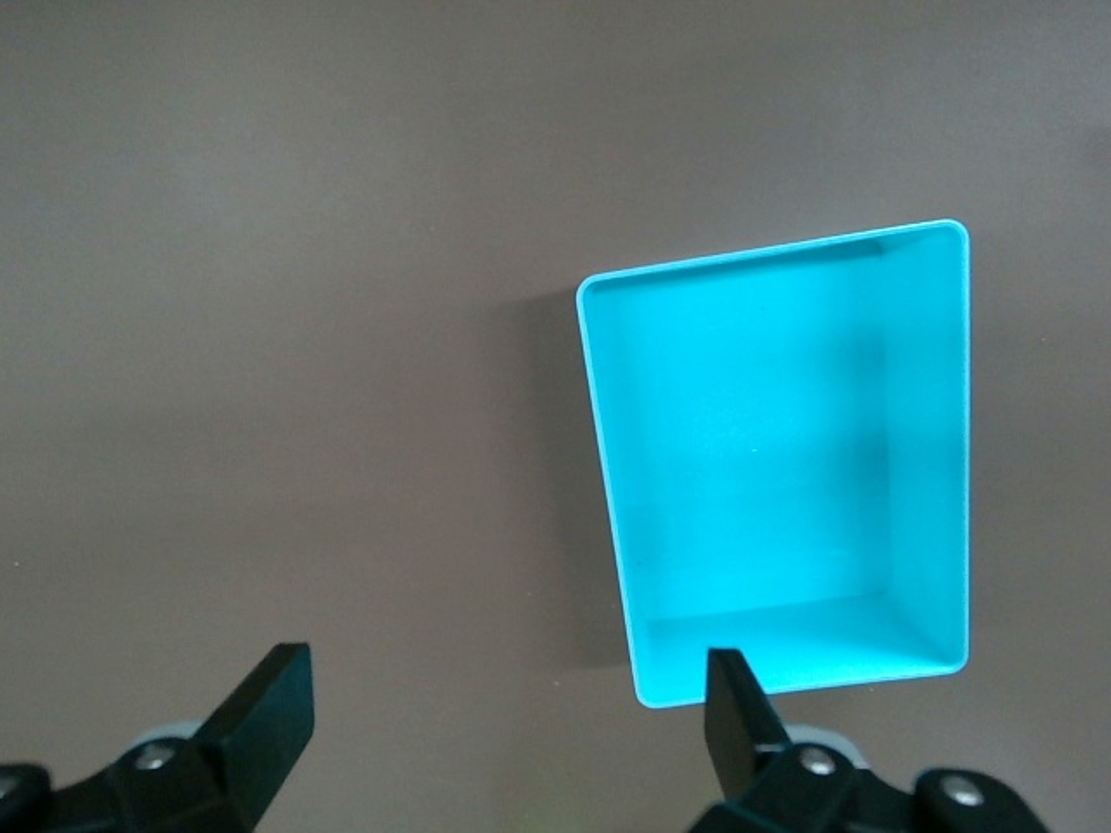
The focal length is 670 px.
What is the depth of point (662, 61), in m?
0.478
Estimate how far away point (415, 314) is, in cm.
52.8
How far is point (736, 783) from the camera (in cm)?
12.2
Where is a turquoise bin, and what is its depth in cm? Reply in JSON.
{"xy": [782, 386], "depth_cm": 53.2}
